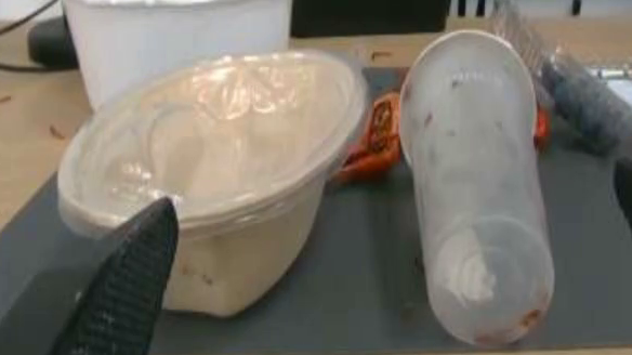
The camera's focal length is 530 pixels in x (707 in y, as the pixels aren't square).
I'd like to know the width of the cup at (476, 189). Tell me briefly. The cup at (476, 189) is approximately 0.061 meters in width.
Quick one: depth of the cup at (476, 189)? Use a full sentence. From the viewpoint of this photo, the cup at (476, 189) is 0.237 meters away.
